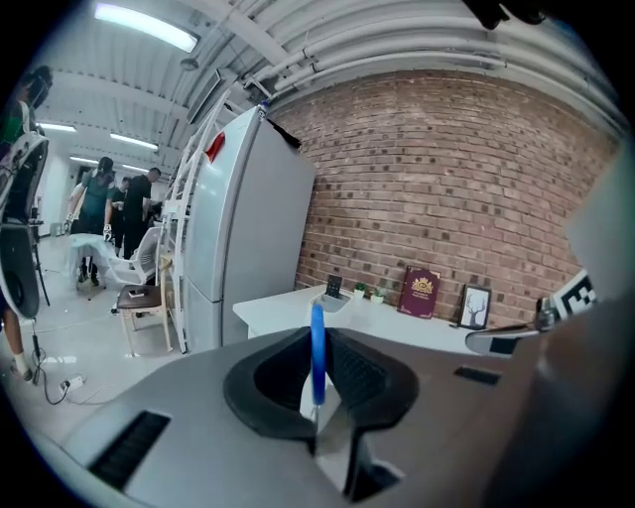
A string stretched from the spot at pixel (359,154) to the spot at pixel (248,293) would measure 106.7 centimetres.
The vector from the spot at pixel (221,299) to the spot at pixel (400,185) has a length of 106.3 centimetres.
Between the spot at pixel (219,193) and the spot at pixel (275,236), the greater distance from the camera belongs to the spot at pixel (275,236).
